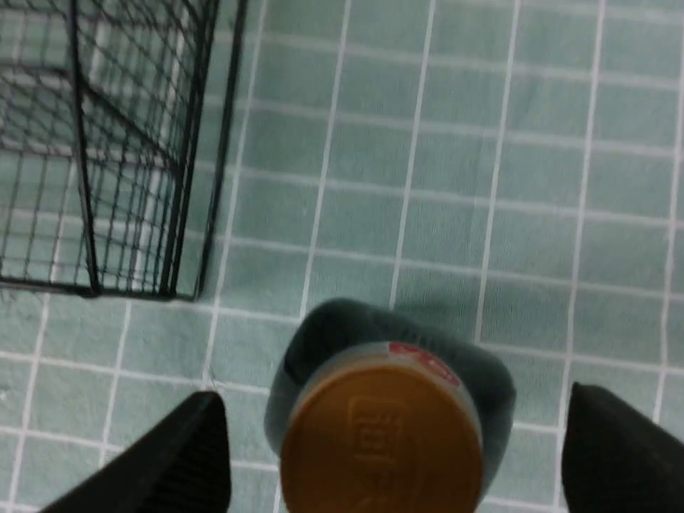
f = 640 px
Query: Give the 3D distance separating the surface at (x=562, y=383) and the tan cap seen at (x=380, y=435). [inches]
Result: It's about 10.3in.
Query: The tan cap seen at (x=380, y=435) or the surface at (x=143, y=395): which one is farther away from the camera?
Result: The surface at (x=143, y=395), it's more distant.
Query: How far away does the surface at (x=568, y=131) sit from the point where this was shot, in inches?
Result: The depth is 14.1in.
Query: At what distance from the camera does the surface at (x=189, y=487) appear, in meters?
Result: It's 0.098m away.
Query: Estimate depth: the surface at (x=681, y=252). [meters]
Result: Its depth is about 0.343m.
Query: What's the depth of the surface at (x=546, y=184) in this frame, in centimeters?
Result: That's 35.5cm.
